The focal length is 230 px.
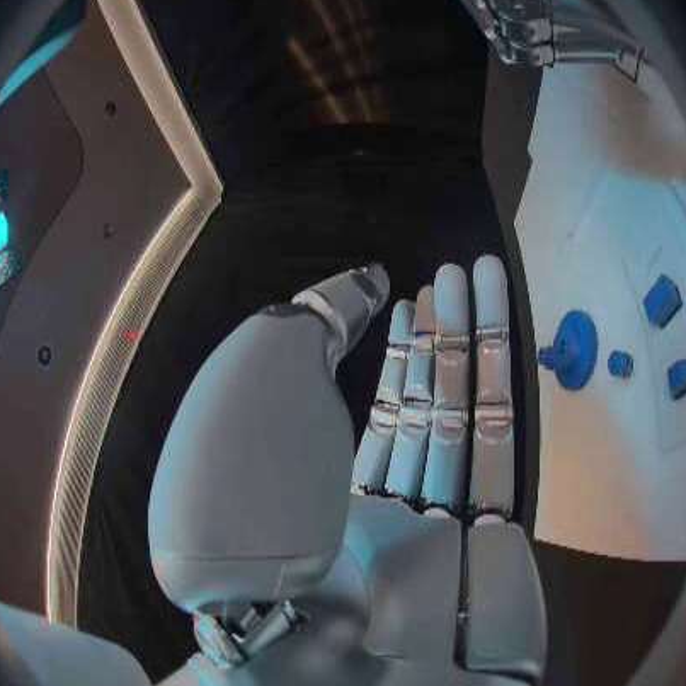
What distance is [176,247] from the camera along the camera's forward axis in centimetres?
137.9

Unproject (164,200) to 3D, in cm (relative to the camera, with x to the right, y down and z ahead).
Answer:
(-127.3, -84.7, 125.0)

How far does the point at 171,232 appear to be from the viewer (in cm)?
132.8

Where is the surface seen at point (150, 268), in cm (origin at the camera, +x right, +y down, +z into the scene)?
(-134.3, -44.3, 125.7)

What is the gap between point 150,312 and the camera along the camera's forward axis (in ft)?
4.257

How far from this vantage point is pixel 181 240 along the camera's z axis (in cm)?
139.8

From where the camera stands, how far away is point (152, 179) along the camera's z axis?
111.8 centimetres

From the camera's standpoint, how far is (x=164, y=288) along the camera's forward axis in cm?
135.7

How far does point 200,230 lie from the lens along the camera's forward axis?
1494 millimetres

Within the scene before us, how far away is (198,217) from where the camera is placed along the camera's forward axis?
57.60 inches

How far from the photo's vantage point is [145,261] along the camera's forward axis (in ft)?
3.999
